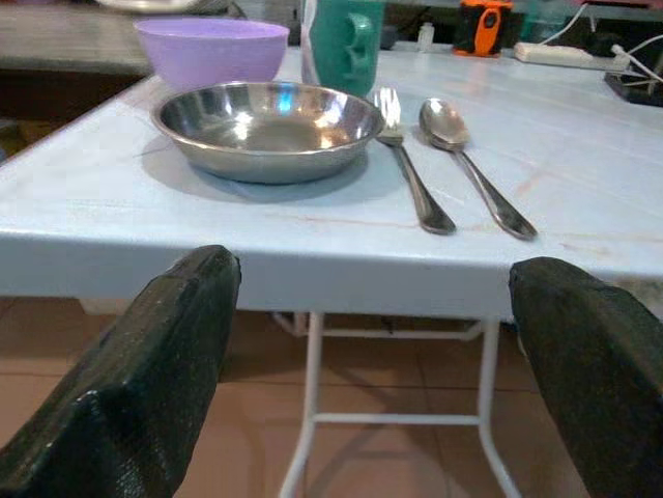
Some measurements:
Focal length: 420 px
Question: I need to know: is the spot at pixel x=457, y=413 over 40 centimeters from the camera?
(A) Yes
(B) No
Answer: A

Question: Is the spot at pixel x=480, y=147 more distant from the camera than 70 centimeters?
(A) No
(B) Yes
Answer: A

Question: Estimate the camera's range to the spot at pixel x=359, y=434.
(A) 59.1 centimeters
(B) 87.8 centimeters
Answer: B

